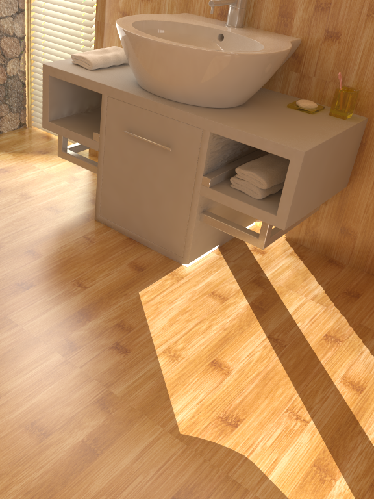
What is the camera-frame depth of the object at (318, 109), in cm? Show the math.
Opposite edges: (287, 104), (323, 109)
Physical size across the view ≈ 13.0 cm
Size in the image = √((323 − 287)² + (109 − 104)²) = 36 px
Focal length ≈ 580 px
Depth = focal length × physical size ÷ size in the image = 580 × 13.0 ÷ 36 = 209.4 cm
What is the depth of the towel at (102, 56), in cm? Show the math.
Opposite edges: (72, 63), (125, 53)
Physical size across the view ≈ 21.6 cm
Size in the image = √((125 − 72)² + (63 − 53)²) = 54 px
Depth = focal length × physical size ÷ size in the image = 580 × 21.6 ÷ 54 = 232.0 cm
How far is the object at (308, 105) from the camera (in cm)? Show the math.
Opposite edges: (296, 103), (317, 105)
Physical size across the view ≈ 7.6 cm
Size in the image = √((317 − 296)² + (105 − 103)²) = 21 px
Depth = focal length × physical size ÷ size in the image = 580 × 7.6 ÷ 21 = 209.9 cm
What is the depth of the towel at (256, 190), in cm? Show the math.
Opposite edges: (229, 180), (282, 187)
Physical size across the view ≈ 18.6 cm
Size in the image = √((282 − 229)² + (187 − 180)²) = 53 px
Depth = focal length × physical size ÷ size in the image = 580 × 18.6 ÷ 53 = 203.5 cm
